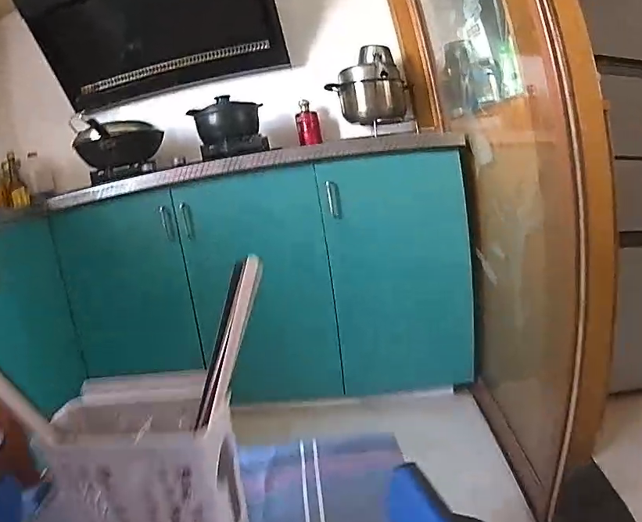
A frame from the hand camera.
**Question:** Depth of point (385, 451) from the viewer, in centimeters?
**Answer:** 47.3

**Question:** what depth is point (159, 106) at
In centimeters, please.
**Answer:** 175.2

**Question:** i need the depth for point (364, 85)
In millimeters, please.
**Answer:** 1625

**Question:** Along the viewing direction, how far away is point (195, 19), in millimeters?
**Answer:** 1550

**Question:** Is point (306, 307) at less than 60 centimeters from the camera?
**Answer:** No

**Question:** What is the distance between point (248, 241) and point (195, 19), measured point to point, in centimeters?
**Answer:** 87.5

